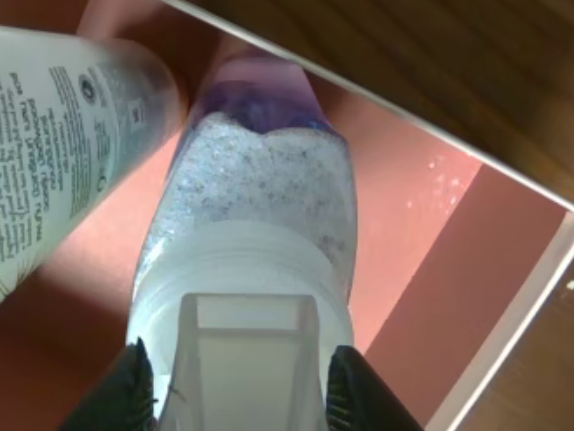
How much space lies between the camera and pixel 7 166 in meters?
0.108

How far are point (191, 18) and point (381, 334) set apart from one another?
0.552 feet

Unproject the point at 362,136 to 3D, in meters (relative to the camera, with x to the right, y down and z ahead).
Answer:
(0.032, -0.035, 0.251)

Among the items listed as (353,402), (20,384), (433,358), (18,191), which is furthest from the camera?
(20,384)

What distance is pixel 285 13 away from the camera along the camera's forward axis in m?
0.237

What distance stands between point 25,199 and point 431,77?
184mm

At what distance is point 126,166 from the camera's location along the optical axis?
6.83 inches

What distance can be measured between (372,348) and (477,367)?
92 millimetres

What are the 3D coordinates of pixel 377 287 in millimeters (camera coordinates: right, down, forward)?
(42, 33, 273)

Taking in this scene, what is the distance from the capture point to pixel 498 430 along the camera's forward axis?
29.7cm

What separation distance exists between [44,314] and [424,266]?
0.188m

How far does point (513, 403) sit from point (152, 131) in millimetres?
221

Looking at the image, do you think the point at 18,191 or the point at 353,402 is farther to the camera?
the point at 18,191

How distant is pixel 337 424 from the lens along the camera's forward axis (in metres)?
0.080

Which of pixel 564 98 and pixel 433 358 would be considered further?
pixel 564 98

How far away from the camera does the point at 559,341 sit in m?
0.282

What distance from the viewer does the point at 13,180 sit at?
0.360 ft

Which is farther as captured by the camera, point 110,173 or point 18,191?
point 110,173

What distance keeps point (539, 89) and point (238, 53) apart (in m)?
0.129

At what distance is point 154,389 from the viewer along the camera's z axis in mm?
87

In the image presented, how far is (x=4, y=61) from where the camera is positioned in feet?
0.365

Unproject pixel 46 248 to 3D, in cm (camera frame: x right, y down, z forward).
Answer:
(-5.6, 0.8, 12.7)

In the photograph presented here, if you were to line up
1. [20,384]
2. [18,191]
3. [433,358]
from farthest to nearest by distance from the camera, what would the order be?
[20,384], [433,358], [18,191]
